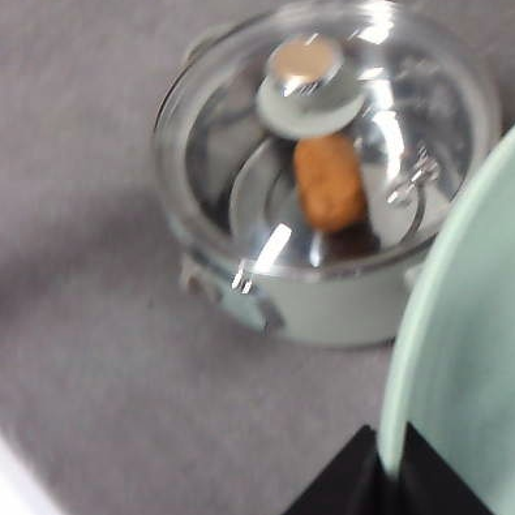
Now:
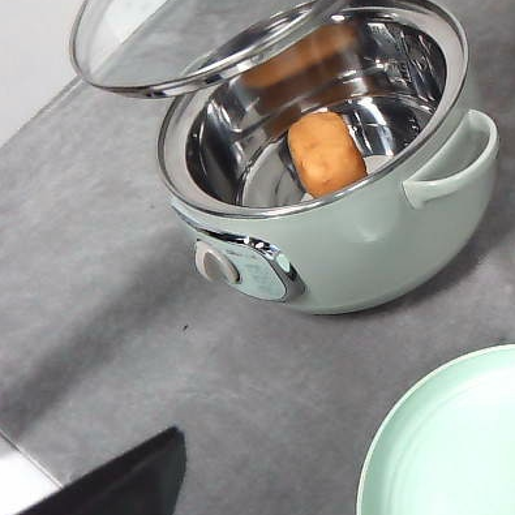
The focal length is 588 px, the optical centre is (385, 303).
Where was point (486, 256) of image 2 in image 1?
hidden
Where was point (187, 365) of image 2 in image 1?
[147, 347]
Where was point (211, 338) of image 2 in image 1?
[176, 324]
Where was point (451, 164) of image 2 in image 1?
hidden
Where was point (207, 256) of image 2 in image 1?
[194, 280]
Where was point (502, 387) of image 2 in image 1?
hidden
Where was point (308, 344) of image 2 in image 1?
[272, 359]
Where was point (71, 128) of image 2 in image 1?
[49, 19]
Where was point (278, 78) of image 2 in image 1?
hidden
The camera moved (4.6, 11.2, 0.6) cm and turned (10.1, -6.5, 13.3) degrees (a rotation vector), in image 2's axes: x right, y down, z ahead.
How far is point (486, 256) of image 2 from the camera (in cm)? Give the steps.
In image 1: hidden, so can't triangulate
Depth ≈ 46.8 cm
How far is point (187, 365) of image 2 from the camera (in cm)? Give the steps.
In image 1: (147, 347)
Lens distortion: small
Without the rotation = (147, 347) rotated by (-10.1, 6.5, -13.3) degrees = (242, 496)
Shift in y = 496 - 365 = 131 px
Pixels from centre = 496 - 303 = 193 px
Depth = (focal length · move down - pixels from centre · move ahead) / shift = (588 · 11.2 - 193 · 0.6) / 131 = (6585.6 - 115.8) / 131 = 6469.8 / 131 = 49.4 cm
